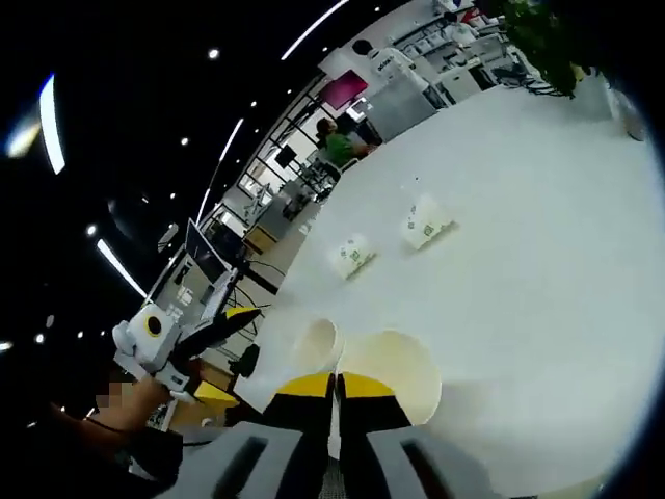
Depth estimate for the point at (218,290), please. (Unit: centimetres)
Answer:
77
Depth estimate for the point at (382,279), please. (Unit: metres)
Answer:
0.37
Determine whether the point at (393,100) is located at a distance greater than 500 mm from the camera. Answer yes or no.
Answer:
yes
